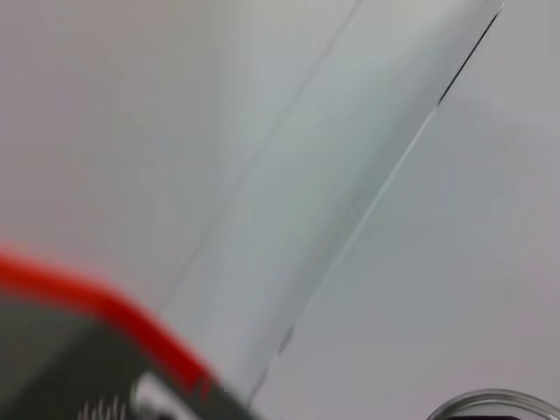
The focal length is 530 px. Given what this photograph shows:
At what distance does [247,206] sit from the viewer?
61.7cm

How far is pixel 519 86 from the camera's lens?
872 mm

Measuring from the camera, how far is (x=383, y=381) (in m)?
0.838

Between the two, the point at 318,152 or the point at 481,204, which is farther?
the point at 481,204

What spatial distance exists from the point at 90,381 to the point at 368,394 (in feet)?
1.648

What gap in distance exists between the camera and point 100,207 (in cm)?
44.7

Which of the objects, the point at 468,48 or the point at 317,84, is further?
the point at 468,48

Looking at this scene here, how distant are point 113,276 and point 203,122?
168 millimetres

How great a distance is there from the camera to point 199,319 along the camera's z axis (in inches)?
25.97

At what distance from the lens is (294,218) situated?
0.721 meters

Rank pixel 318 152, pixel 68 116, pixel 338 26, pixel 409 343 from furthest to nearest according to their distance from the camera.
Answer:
pixel 409 343 > pixel 318 152 > pixel 338 26 > pixel 68 116

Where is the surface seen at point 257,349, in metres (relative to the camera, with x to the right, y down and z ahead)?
(-0.026, 0.215, 0.843)

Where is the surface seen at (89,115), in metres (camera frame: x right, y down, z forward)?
(-0.136, -0.073, 0.394)

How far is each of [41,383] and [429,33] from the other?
2.111 ft

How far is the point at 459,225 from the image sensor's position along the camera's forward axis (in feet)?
2.802

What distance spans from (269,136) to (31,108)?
0.269m

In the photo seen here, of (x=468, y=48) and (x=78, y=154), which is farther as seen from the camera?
(x=468, y=48)

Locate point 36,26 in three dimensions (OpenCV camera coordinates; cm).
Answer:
(-14.7, -11.5, 33.2)

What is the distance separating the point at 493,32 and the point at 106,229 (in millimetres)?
749

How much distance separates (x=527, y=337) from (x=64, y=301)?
0.649 m

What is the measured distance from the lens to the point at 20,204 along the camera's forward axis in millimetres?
387

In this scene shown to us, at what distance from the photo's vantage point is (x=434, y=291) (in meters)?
0.843

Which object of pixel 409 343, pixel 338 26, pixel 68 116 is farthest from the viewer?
pixel 409 343
